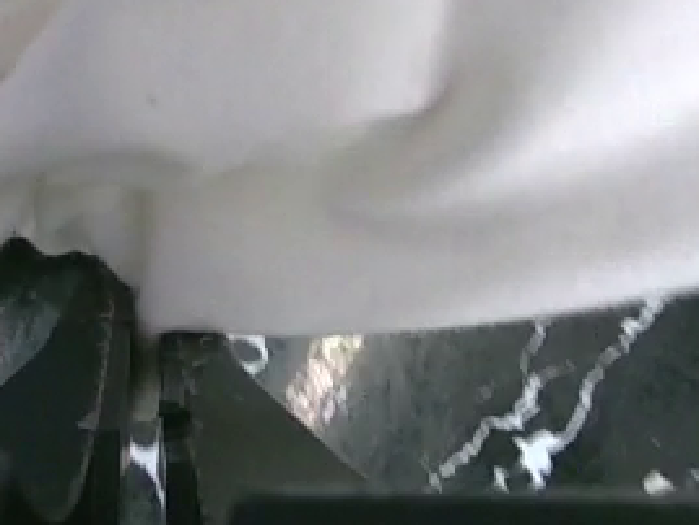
range to the spot at pixel (604,261): 5.7 in
the spot at pixel (653,445) z-depth: 8.4 in
real distance the spot at pixel (653,445) to the spot at pixel (1,58): 5.9 in
the spot at pixel (118,29) to the spot at pixel (637,1) straight line: 2.5 in
nearer of the spot at pixel (643,310) and the spot at pixel (637,1): the spot at pixel (637,1)
